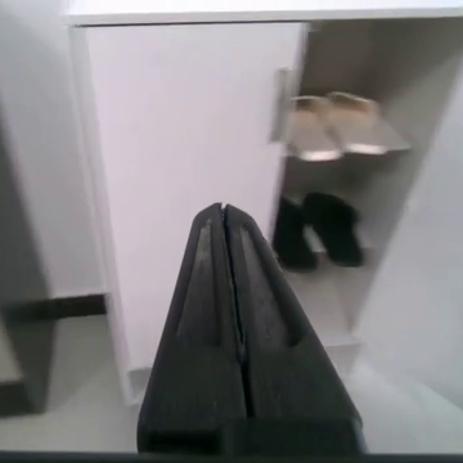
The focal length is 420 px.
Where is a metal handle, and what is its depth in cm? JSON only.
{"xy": [283, 72], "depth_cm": 48.5}
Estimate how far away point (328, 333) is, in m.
0.83
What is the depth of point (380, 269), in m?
0.72
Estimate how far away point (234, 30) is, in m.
0.45
